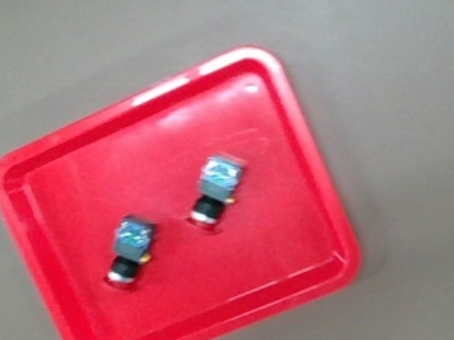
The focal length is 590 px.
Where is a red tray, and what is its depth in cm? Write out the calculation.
Pixel: (283, 250)
Opposite edges: (33, 277), (318, 155)
Size in pixels = sqrt((318 - 33)**2 + (277 - 155)**2) = 310 px
Physical size ~ 32.6 cm
Distance = focal length * physical size / size in pixels = 590 * 32.6 / 310 = 62.0 cm
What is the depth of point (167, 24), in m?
0.611
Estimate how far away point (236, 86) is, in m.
0.601
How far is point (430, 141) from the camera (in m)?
0.609
